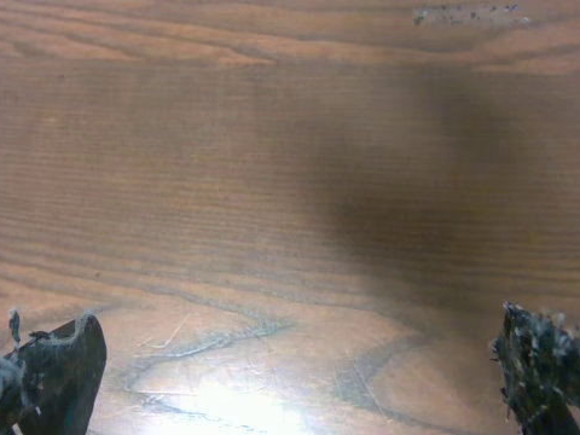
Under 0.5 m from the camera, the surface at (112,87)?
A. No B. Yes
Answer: B
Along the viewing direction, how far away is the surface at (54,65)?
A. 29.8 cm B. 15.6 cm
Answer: A
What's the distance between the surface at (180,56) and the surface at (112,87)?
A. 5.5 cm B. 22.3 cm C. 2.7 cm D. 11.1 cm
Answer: A
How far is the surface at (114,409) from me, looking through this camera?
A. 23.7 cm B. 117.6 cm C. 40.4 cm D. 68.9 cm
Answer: A
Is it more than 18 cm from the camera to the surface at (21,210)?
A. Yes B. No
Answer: A
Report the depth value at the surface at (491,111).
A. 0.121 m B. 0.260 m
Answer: B
